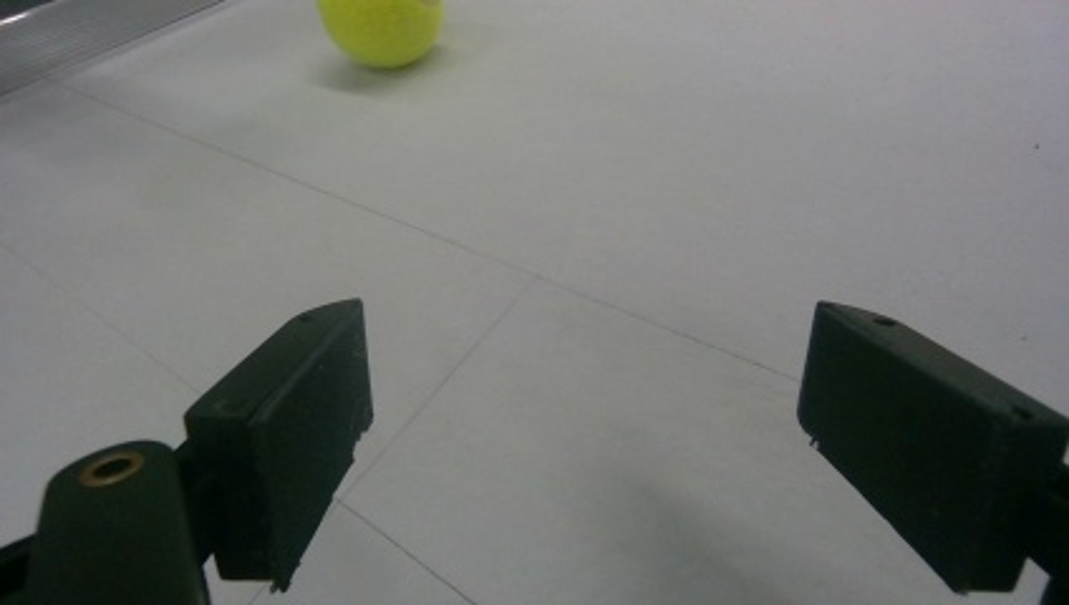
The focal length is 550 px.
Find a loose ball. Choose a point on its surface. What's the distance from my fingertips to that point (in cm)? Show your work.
Where the fingertips would meet: at (576, 344), depth ≈ 11.2 cm
Loose ball: at (379, 28), depth ≈ 27.6 cm
Ahead = object depth - fingertip depth = 27.6 - 11.2 = 16.4 cm
Right of the fingertips ≈ -8.6 cm
Down from the fingertips ≈ -14.8 cm
Straight-line distance = √(ahead² + right² + down²) = √(16.4² + (-8.6)² + (-14.8)²) = 23.7 cm
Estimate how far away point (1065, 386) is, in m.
0.140
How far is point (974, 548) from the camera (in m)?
0.066
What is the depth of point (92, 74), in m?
0.347
